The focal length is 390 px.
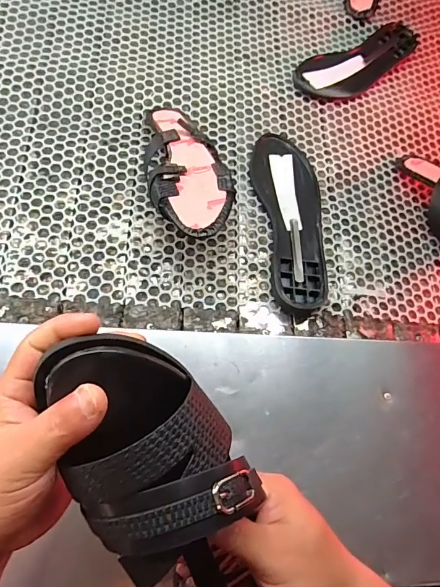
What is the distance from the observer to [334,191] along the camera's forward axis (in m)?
0.541

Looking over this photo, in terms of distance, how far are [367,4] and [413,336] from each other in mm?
544

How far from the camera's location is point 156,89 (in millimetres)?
540

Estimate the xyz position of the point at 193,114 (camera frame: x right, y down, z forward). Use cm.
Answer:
(-3.6, -24.8, 54.4)

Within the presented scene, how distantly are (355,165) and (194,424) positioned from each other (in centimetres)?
46.7

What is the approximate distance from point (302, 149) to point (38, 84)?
360 millimetres

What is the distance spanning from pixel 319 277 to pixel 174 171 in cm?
20.9

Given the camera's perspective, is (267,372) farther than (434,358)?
No

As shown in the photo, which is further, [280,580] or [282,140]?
[282,140]

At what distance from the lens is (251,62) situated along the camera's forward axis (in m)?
0.587

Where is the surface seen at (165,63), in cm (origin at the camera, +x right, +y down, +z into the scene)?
(-7.7, -32.6, 56.0)

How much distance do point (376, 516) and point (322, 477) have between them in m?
0.063

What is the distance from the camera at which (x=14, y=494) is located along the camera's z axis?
194mm

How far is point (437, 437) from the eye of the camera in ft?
1.413

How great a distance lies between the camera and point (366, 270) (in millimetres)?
507

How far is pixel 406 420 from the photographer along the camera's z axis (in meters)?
0.430

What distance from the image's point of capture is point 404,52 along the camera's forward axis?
0.636m

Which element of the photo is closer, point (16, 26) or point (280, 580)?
point (280, 580)

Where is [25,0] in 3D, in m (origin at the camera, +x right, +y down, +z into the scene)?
(-0.272, -0.410, 0.551)

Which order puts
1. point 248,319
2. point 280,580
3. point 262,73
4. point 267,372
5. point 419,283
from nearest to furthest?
point 280,580
point 267,372
point 248,319
point 419,283
point 262,73

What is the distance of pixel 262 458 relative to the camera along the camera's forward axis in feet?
1.283

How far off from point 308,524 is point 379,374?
0.706 feet

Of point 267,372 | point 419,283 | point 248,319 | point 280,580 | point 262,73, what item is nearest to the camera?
point 280,580
